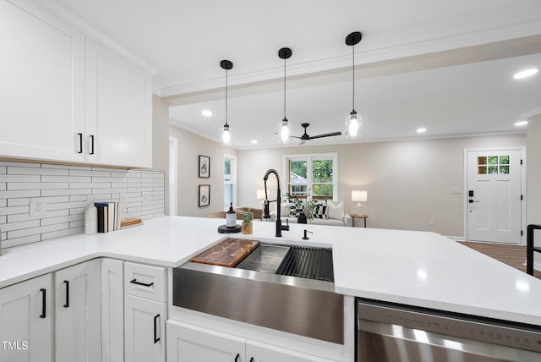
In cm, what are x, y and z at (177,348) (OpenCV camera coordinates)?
(-46, 82, 97)

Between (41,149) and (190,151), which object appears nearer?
(41,149)

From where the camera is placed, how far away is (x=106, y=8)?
1.27 m

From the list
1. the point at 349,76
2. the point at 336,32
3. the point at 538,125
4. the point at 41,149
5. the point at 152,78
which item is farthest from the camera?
the point at 538,125

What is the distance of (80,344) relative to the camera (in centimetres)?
103

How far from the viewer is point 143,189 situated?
2.07 m

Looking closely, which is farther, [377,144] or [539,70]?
[377,144]

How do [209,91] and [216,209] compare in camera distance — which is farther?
[216,209]

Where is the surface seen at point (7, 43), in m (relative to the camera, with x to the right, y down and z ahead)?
(-1.34, -0.70, 1.00)

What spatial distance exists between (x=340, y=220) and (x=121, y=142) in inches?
176

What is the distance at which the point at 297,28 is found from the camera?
142 cm

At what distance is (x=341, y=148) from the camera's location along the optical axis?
531 cm

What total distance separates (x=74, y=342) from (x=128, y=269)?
1.40 ft

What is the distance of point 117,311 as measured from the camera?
108 cm

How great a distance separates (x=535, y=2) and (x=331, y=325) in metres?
2.17

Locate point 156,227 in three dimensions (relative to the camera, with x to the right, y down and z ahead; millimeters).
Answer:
(-982, 405, 1706)

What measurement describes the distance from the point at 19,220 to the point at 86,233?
347 millimetres

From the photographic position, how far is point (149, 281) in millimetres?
1010

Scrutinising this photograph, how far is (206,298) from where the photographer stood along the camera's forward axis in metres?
0.94

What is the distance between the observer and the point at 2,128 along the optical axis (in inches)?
38.6

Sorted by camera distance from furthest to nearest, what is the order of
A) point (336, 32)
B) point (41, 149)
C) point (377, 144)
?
point (377, 144)
point (336, 32)
point (41, 149)

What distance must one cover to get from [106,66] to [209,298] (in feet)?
5.73

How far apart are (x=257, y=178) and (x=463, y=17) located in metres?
5.09
